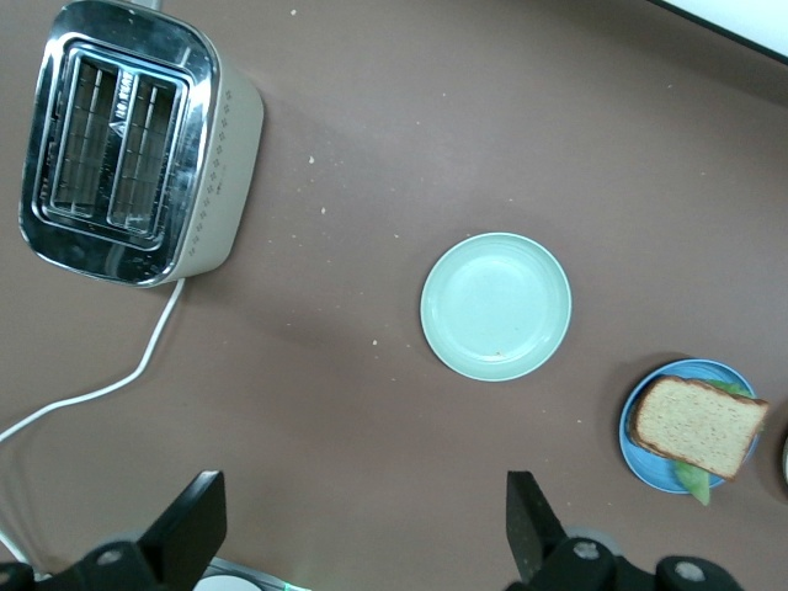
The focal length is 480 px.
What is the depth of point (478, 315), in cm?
64.0
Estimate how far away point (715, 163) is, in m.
0.623
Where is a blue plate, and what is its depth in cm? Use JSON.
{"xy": [653, 468], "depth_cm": 68.5}
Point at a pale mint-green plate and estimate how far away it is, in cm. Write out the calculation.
Location: (496, 298)
Edge pixels: (421, 307), (570, 307)
Span in the image = 570 - 421 = 149 px
Physical span: about 19.8 cm
Distance = focal length * physical span / span in the image = 480 * 19.8 / 149 = 63.8 cm
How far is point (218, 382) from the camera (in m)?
0.654
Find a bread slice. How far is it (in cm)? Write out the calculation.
Location: (687, 421)
Edge pixels: (682, 459), (709, 384)
Span in the image = sqrt((709 - 682)^2 + (459 - 384)^2) = 80 px
Physical span: about 10.7 cm
Distance = focal length * physical span / span in the image = 480 * 10.7 / 80 = 64.2 cm
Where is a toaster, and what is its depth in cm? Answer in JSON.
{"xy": [145, 129], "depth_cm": 43.6}
